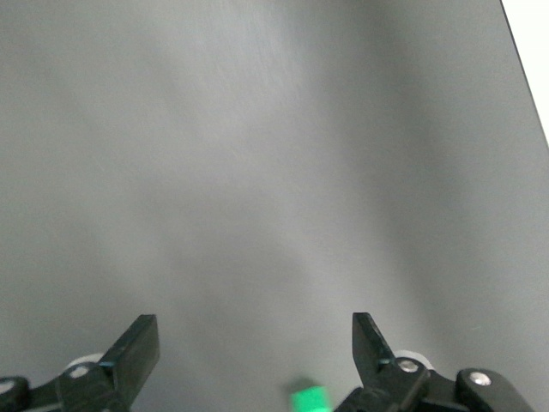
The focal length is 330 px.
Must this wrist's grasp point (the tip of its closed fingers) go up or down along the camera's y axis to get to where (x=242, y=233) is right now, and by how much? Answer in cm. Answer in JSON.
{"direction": "up", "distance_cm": 3.7}

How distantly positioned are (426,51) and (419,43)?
12mm

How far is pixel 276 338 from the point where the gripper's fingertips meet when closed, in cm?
23.8

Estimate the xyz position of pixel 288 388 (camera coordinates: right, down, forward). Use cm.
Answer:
(1.4, 21.7, 40.1)

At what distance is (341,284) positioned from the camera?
377mm

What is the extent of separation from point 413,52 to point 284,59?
0.13m

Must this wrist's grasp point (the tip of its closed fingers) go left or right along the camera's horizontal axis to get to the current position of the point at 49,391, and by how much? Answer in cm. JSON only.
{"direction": "left", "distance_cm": 6.1}

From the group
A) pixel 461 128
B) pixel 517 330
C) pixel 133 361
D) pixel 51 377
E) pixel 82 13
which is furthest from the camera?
pixel 517 330

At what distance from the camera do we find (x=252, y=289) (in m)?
0.37

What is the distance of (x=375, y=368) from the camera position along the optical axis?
11.5 centimetres

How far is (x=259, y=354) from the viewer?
0.39 m

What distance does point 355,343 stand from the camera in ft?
0.48

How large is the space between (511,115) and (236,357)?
404 millimetres

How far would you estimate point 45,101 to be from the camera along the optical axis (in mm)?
313

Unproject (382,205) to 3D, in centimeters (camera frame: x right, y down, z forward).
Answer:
(11.4, -0.4, 36.0)

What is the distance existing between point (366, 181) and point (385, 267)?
10.2 centimetres

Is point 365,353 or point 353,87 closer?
point 365,353

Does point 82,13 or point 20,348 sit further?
point 20,348

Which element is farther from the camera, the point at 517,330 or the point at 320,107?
the point at 517,330

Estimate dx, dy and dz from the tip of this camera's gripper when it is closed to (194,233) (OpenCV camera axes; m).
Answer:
(-0.077, -0.037, 0.187)

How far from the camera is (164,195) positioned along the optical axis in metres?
0.34

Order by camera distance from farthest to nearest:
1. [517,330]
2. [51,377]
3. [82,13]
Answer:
[517,330], [51,377], [82,13]

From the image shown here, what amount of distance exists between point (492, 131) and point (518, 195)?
0.08 m

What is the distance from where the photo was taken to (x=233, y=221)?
352mm

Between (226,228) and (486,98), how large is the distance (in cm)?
30.4

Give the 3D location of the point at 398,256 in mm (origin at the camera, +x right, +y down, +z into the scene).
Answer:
(137, 52, 374)

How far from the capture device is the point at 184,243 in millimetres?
352
